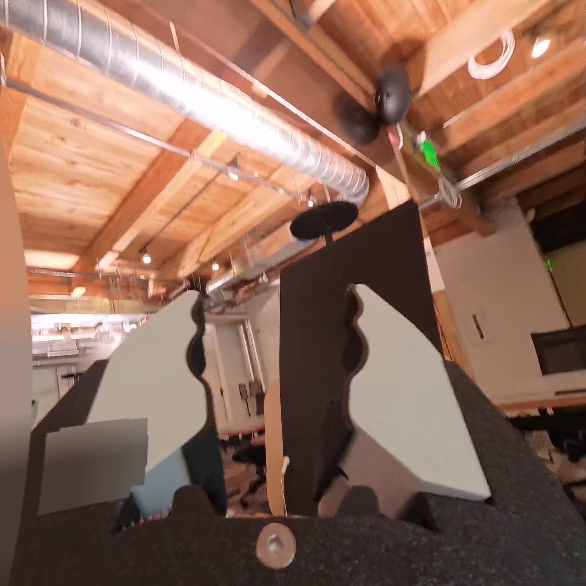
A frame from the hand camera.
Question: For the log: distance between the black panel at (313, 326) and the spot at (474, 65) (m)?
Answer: 3.22 m

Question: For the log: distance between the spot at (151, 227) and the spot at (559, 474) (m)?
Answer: 4.81 m

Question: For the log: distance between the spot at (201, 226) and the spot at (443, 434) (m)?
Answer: 5.06 m

